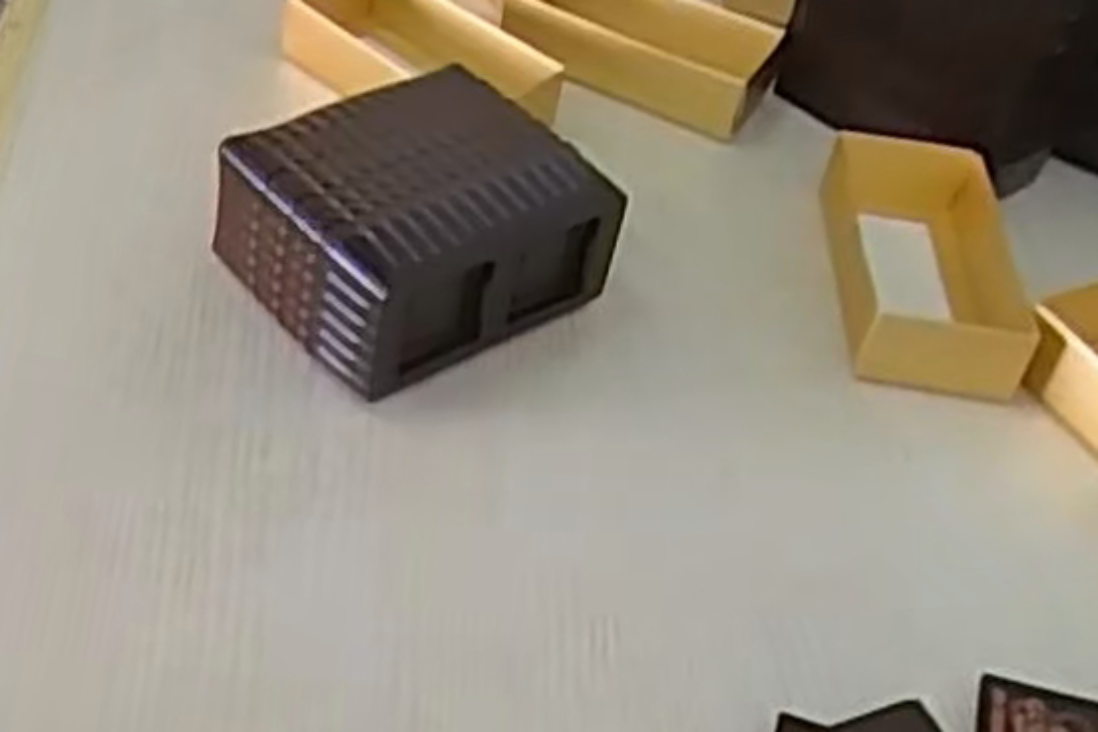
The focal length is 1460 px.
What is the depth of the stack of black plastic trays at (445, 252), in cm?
52.0
